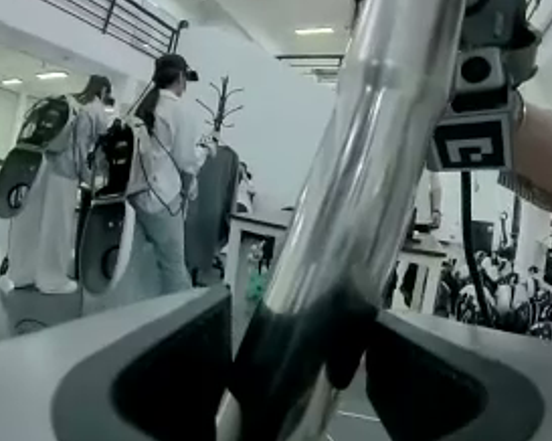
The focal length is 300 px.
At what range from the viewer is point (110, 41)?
13.648ft

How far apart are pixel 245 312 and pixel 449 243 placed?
556.6 cm

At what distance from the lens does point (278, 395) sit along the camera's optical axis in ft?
0.347

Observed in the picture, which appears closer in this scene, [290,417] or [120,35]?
[290,417]

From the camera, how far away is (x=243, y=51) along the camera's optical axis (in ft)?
15.290

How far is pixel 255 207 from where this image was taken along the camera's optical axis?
4766 millimetres

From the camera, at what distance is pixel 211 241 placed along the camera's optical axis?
2.310 metres

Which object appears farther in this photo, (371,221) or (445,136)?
(445,136)

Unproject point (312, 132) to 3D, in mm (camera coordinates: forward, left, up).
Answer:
(4393, -542, 1308)

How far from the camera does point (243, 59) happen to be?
15.305 ft

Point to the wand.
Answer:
(348, 140)

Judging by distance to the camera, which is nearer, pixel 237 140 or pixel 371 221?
pixel 371 221

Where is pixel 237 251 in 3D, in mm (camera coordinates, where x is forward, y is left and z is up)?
(1833, 226, -187)

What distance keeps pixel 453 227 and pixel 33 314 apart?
703.5cm

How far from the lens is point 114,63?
4.346 metres

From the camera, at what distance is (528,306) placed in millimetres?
1787

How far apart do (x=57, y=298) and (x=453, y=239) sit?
6844 mm

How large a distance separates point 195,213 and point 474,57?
222.1cm
